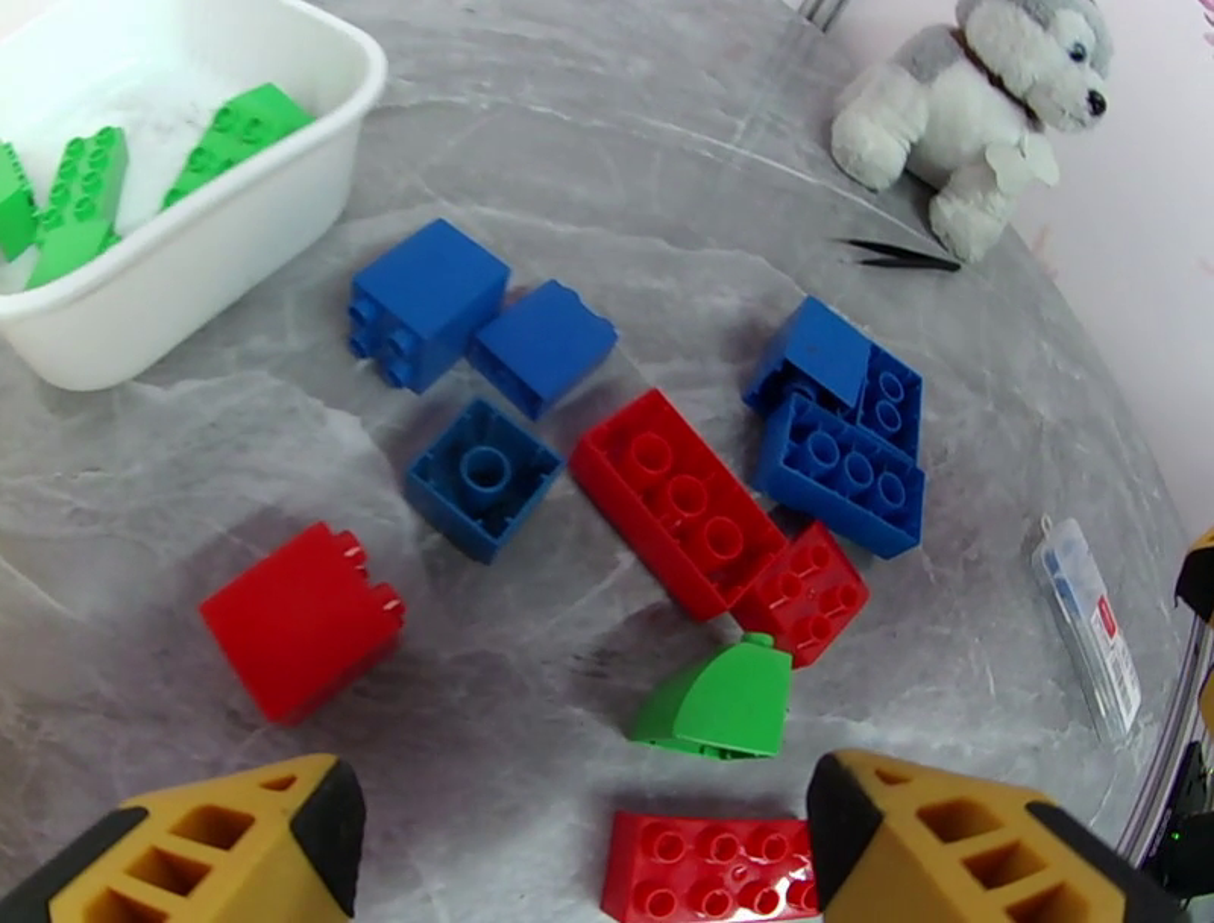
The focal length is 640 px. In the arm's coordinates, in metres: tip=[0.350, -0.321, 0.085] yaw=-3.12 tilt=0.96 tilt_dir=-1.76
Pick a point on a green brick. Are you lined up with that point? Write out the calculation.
Green brick: at (255, 120)
Where the gripper would land, going straight down: (514, 777)
Error right in the picture ≈ -0.110 m
Error up in the picture ≈ 0.179 m
Picture right, in the arm's axes = (cos(yaw), sin(yaw)) = (cos(-3.12), sin(-3.12)) = (-1.000, -0.022)
Picture up, in the arm's axes = (-sin(yaw), cos(yaw)) = (0.022, -1.000)
Move = error right × picture right + error up × picture up = -0.110 × (-1.000, -0.022) + 0.179 × (0.022, -1.000) = (0.114, -0.177) m
New position = tip + move = (0.350, -0.321) + (0.114, -0.177) = (0.464, -0.498) m
Distance to move = √(0.114² + (-0.177)²) = 0.211 m
Lined up (within 0.02 m)? 0.211 ≥ 0.02, so no
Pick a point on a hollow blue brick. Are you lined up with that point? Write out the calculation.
Hollow blue brick: at (483, 478)
Where the gripper would land, going straight down: (514, 777)
Error right in the picture ≈ -0.014 m
Error up in the picture ≈ 0.080 m
Picture right, in the arm's axes = (cos(yaw), sin(yaw)) = (cos(-3.12), sin(-3.12)) = (-1.000, -0.022)
Picture up, in the arm's axes = (-sin(yaw), cos(yaw)) = (0.022, -1.000)
Move = error right × picture right + error up × picture up = -0.014 × (-1.000, -0.022) + 0.080 × (0.022, -1.000) = (0.016, -0.080) m
New position = tip + move = (0.350, -0.321) + (0.016, -0.080) = (0.366, -0.401) m
Distance to move = √(0.016² + (-0.080)²) = 0.082 m
Lined up (within 0.02 m)? 0.082 ≥ 0.02, so no
